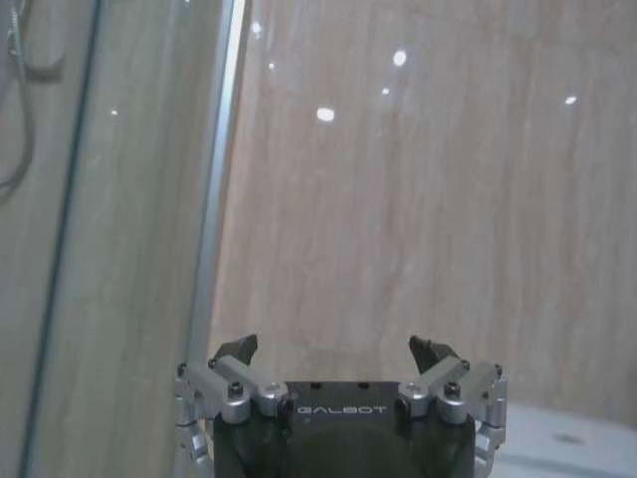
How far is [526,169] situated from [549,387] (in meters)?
0.35

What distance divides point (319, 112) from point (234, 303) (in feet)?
1.18

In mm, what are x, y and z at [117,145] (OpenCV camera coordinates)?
(-422, -156, 669)

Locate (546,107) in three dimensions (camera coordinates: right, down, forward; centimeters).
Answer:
(52.0, -23.9, 73.5)

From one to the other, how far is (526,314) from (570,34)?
19.98 inches

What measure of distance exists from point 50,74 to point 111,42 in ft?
0.45

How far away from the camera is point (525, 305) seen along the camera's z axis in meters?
0.69

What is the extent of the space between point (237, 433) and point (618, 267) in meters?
0.91

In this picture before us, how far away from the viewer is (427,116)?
0.72m

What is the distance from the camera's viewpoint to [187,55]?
0.67 m

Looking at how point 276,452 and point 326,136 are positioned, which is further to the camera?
point 326,136

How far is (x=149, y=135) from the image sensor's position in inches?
26.04

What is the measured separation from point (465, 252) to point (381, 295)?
0.20m

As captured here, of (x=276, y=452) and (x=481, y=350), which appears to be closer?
(x=276, y=452)

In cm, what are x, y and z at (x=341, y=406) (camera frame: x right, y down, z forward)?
(0.8, 4.5, 11.9)

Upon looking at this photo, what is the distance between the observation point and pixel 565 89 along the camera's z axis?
739mm

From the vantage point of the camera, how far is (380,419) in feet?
0.37

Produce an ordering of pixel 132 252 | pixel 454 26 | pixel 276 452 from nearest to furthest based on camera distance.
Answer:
pixel 276 452, pixel 132 252, pixel 454 26

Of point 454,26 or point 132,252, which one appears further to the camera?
point 454,26

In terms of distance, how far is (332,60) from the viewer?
728mm

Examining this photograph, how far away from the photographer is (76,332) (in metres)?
0.61

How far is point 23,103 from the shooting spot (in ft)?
2.24

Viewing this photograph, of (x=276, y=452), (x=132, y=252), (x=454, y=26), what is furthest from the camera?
(x=454, y=26)
